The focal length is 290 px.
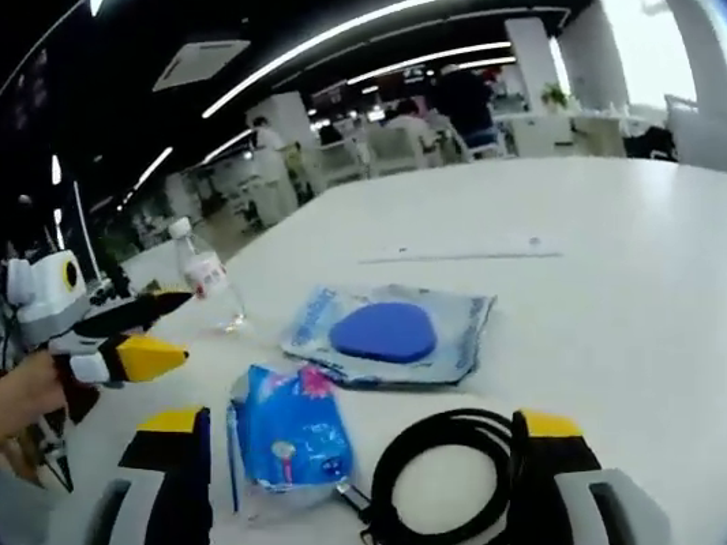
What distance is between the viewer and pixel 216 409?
25.4cm

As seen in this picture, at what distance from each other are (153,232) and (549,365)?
5.93m

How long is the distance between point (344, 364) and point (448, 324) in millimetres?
103

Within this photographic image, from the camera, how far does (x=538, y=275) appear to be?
0.28 metres

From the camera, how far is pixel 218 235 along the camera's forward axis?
4580 mm

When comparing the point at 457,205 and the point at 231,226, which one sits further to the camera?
the point at 231,226

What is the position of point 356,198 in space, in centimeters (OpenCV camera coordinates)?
(-1.9, -21.7, 82.5)

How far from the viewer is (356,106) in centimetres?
305.4

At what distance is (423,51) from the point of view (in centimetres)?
432.7

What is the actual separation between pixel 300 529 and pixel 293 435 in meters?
0.08

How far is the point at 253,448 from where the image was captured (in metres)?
0.16

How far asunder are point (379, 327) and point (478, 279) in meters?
0.13

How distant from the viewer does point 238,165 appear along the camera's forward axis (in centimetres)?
497.3

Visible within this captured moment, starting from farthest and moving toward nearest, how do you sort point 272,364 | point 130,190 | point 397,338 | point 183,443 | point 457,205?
point 130,190 > point 457,205 > point 272,364 > point 397,338 > point 183,443

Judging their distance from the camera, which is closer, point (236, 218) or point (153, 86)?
point (153, 86)

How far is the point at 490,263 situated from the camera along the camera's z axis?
13.21 inches

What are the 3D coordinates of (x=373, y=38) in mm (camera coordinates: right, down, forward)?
(215, -4250, 3946)

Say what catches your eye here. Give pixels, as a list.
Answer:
- coiled black cable [445,481]
